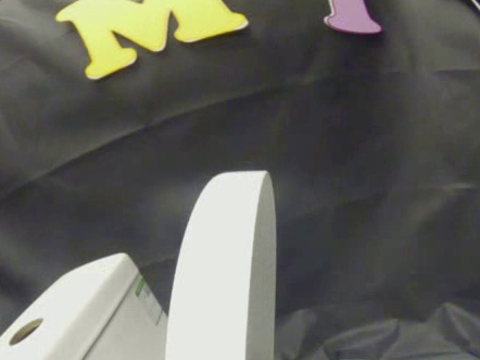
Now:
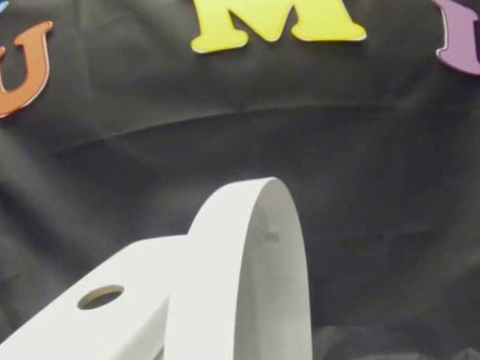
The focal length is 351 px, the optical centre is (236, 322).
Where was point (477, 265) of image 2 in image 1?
[428, 221]
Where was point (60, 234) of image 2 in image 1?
[22, 278]
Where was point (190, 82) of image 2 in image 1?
[95, 108]
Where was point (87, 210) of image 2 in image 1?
[41, 251]
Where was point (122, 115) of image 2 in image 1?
[44, 154]
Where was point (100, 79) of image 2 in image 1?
[16, 125]
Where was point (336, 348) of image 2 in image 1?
[312, 330]
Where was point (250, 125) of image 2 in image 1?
[161, 136]
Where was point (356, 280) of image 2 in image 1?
[309, 261]
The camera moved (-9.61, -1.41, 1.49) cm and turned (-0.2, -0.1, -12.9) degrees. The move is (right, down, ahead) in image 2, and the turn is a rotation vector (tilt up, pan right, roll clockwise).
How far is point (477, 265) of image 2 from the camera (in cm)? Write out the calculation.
In image 1: (428, 221)
Lens distortion: too large to triangulate
Depth by eye ≈ 82.8 cm
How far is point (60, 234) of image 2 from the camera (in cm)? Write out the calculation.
In image 1: (22, 278)
Lens distortion: too large to triangulate
Depth by eye ≈ 97.6 cm
